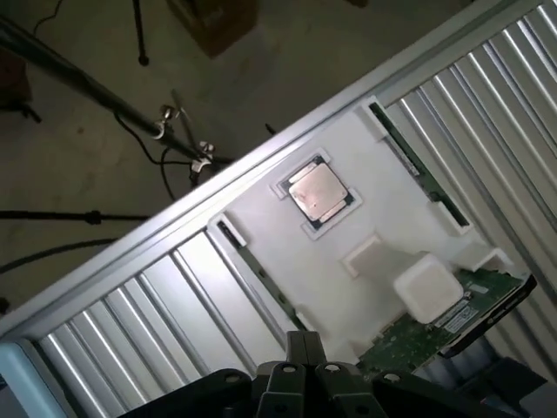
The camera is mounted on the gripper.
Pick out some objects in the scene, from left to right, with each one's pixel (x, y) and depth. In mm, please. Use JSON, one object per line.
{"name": "black tripod", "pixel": [95, 217], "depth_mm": 857}
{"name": "brown cardboard box", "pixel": [215, 25], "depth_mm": 1031}
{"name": "white plastic block", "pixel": [224, 219], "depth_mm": 295}
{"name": "white plastic block", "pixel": [304, 313], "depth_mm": 317}
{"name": "silver CPU processor", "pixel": [317, 191], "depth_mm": 306}
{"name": "white plastic block", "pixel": [344, 353], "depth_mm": 304}
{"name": "white plastic block", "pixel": [378, 132], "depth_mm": 305}
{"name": "green circuit board", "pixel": [399, 146], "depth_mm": 301}
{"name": "green circuit board", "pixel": [406, 344], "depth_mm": 268}
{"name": "white plastic block", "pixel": [427, 289], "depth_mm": 175}
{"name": "white plastic block", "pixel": [439, 212], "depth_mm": 304}
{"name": "white plastic block", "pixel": [474, 256], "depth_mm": 295}

